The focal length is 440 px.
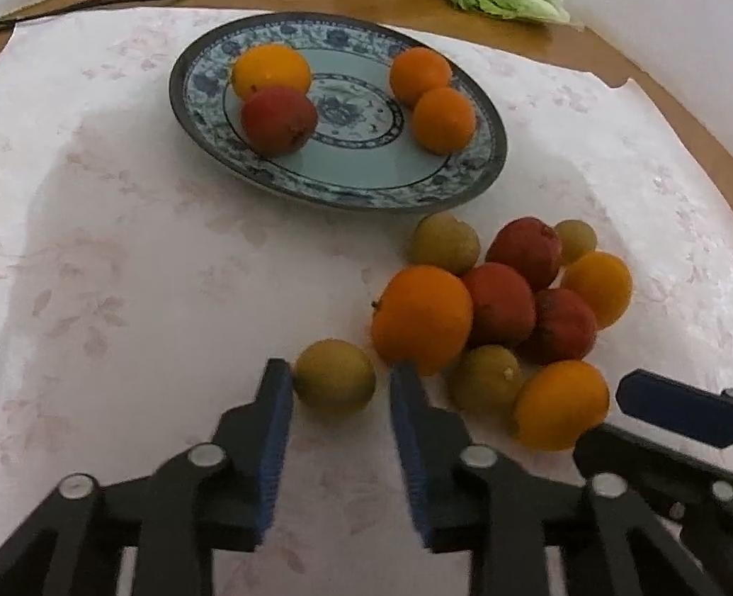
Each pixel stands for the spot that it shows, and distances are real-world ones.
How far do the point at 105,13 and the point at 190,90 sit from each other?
0.16 meters

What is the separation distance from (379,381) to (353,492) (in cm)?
3.9

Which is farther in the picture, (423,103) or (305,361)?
(423,103)

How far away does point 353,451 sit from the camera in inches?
5.19

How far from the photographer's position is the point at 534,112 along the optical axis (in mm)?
278

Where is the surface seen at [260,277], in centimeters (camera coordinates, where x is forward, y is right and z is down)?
(15.4, -3.8, -0.7)

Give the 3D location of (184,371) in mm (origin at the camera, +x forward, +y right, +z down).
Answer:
(129, -58, 24)

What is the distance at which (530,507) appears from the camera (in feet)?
0.22

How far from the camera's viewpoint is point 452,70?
242 millimetres

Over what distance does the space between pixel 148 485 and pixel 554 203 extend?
23.3cm

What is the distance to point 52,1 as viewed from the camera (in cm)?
23.8

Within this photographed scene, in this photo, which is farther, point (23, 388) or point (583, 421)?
point (583, 421)

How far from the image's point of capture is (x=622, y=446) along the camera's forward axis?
0.10 m

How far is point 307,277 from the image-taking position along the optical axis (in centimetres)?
16.0

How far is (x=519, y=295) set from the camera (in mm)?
147

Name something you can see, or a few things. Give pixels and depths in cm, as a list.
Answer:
- blue patterned plate (356, 181): 18.6 cm
- small green-brown fruit (335, 375): 12.4 cm
- white floral cloth (73, 273): 13.2 cm

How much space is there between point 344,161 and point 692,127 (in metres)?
0.55

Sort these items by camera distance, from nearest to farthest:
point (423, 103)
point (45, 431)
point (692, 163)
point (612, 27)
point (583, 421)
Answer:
point (45, 431)
point (583, 421)
point (423, 103)
point (692, 163)
point (612, 27)
